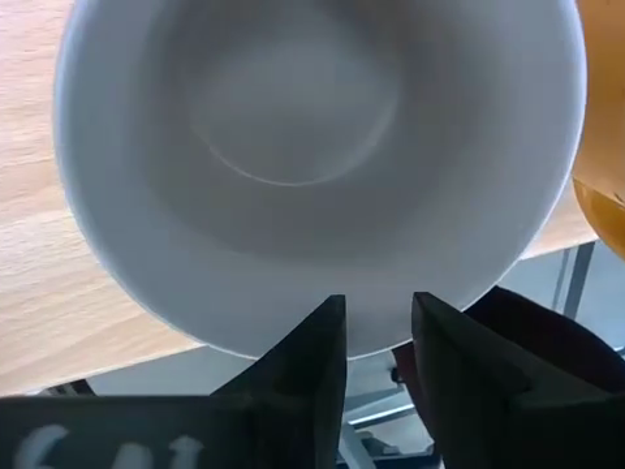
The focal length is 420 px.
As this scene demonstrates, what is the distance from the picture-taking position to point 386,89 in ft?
0.485

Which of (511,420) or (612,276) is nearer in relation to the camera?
(511,420)

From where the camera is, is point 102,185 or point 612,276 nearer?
point 102,185

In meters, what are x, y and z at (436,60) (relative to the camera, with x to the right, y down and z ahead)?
(0.038, -0.053, 0.127)

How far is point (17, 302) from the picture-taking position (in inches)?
7.47

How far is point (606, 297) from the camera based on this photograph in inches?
53.79

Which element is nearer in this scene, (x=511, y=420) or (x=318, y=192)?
(x=511, y=420)

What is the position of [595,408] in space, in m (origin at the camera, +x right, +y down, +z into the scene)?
(0.028, 0.017, 0.039)

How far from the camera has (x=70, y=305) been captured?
195 millimetres

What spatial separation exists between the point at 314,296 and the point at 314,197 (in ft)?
0.145

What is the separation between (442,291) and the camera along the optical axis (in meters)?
0.118

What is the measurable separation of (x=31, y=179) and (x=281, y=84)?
10.2 centimetres

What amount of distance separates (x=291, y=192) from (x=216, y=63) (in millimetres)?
50

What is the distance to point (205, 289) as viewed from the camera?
0.116 m

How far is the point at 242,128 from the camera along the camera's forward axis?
0.492 ft

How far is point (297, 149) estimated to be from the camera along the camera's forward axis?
15.7 centimetres

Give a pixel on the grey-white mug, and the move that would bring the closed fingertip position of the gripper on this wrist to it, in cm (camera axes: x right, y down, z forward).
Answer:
[310, 156], offset (-1.8, -4.9, 5.0)

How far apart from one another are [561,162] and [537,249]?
134 millimetres
